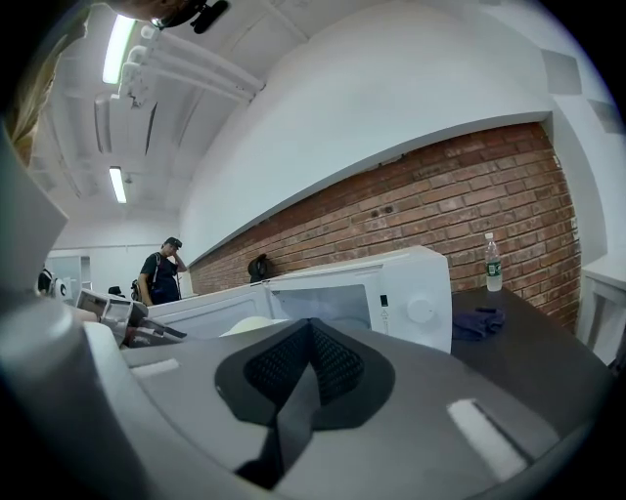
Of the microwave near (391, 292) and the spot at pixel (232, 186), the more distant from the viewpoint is the spot at pixel (232, 186).
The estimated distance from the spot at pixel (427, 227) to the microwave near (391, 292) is 54.1 centimetres.
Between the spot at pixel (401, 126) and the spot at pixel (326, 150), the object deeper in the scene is the spot at pixel (326, 150).
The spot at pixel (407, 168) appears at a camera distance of 58.8 centimetres.
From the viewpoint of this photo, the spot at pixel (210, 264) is 203.7 centimetres away.
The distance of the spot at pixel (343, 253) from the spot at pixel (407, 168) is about 54.5 centimetres.
